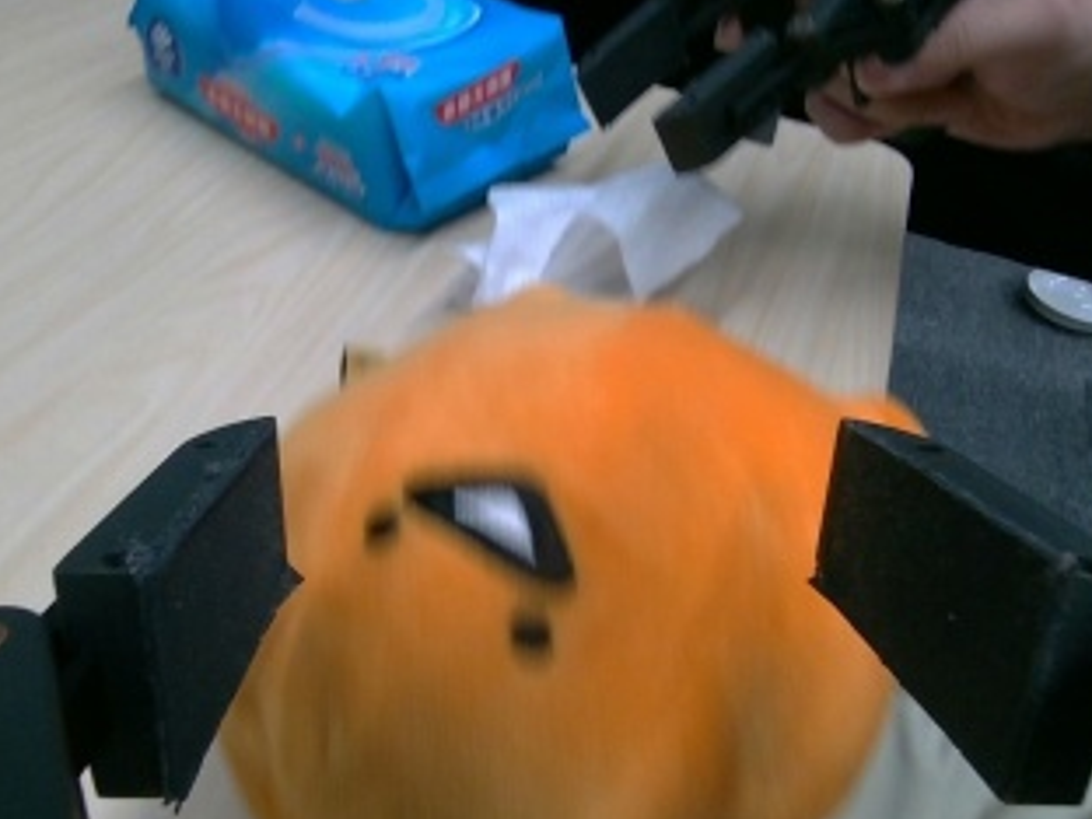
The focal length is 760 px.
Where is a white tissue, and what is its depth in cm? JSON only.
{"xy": [607, 236], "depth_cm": 25.4}
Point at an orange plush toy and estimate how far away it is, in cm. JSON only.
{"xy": [561, 659], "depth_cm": 12.6}
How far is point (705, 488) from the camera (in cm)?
13.9
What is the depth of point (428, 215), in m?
0.315
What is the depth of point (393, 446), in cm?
13.8
